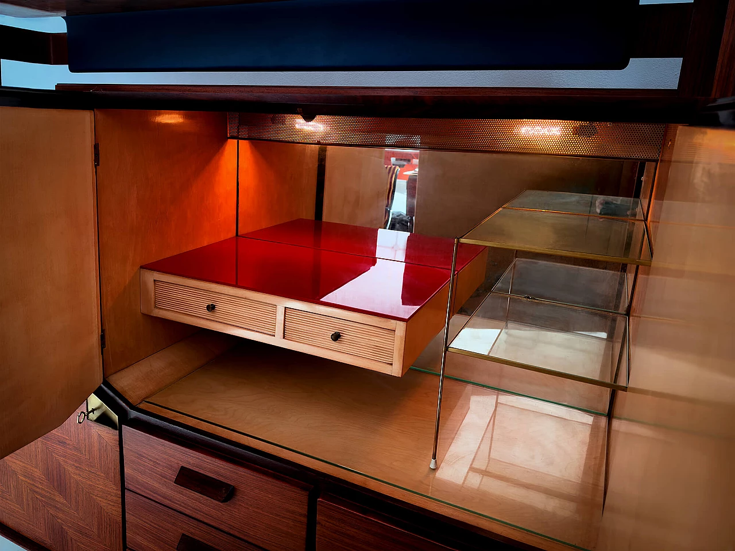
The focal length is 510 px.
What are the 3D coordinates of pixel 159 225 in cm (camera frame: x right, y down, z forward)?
(-51, -12, 126)

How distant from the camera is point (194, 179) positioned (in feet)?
4.36

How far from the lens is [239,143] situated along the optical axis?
1.43 metres

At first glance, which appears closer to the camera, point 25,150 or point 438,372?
point 25,150

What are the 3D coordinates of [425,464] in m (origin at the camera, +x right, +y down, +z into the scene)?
(0.12, 0.40, 1.08)

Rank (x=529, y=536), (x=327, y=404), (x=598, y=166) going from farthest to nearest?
(x=327, y=404)
(x=598, y=166)
(x=529, y=536)

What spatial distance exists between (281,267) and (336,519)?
597mm

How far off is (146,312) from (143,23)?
2.27 ft

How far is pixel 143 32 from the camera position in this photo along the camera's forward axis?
1.23 metres

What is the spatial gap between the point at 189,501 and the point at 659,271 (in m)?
1.03

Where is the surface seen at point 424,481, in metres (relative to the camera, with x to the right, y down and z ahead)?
(0.11, 0.41, 1.03)

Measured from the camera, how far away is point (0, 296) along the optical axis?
37.3 inches

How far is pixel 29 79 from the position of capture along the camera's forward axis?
175 cm

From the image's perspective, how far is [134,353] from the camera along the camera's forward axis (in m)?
1.29

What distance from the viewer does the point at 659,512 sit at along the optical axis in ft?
1.33

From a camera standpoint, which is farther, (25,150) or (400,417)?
(400,417)

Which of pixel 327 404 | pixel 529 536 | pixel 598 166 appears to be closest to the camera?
pixel 529 536

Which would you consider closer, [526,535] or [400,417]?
[526,535]

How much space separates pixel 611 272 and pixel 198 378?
41.9 inches

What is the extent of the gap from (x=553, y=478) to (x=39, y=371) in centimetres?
108

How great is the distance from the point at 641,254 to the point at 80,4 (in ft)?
4.03

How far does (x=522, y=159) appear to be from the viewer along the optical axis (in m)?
1.14

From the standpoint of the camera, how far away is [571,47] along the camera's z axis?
89 cm
